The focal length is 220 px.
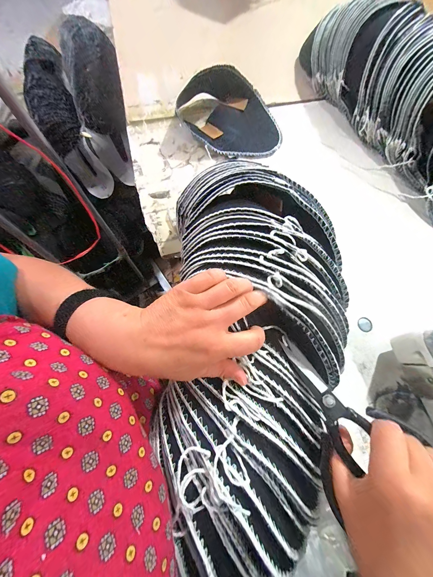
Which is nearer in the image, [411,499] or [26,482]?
[26,482]

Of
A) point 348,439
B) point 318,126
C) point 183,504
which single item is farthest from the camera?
point 318,126

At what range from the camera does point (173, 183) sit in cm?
48.8

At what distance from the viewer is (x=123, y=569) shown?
5.79 inches

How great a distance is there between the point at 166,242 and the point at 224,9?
825mm

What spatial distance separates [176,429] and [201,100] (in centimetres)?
67.2

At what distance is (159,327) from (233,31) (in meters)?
0.994

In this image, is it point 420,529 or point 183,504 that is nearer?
point 420,529

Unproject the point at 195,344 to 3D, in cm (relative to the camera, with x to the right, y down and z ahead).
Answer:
(-1.9, 5.1, 20.0)

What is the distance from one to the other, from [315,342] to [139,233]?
92.3cm

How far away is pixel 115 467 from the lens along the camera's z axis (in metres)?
0.171

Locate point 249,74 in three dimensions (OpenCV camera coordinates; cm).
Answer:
(12.5, -79.9, 82.3)

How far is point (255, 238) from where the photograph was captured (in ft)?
0.861

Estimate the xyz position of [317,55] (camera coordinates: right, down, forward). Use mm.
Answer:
(244, -564, 534)

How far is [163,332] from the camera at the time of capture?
199 millimetres

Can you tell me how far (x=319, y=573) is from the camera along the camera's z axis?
0.989 ft

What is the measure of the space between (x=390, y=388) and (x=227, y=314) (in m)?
0.319

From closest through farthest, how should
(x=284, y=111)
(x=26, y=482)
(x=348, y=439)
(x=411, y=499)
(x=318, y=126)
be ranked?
1. (x=26, y=482)
2. (x=411, y=499)
3. (x=348, y=439)
4. (x=284, y=111)
5. (x=318, y=126)

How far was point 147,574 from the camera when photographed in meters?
0.154

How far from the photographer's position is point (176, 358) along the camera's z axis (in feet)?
0.655

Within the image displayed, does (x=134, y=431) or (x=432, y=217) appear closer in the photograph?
(x=134, y=431)

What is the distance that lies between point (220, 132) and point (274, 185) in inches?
12.22

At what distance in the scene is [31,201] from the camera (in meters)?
0.771
